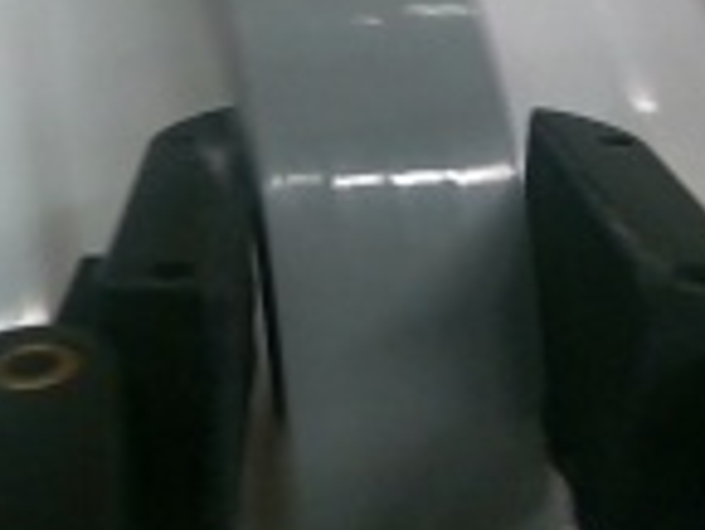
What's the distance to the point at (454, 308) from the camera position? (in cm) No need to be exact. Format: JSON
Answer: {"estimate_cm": 9}
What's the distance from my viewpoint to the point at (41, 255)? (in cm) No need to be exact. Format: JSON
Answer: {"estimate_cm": 13}
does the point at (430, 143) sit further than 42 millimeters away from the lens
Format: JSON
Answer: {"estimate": true}
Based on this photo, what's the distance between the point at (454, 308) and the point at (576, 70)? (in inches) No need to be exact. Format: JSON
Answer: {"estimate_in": 3}
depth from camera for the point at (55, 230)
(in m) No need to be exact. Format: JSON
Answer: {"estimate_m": 0.13}
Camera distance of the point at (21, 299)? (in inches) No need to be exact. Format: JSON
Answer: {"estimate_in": 5}
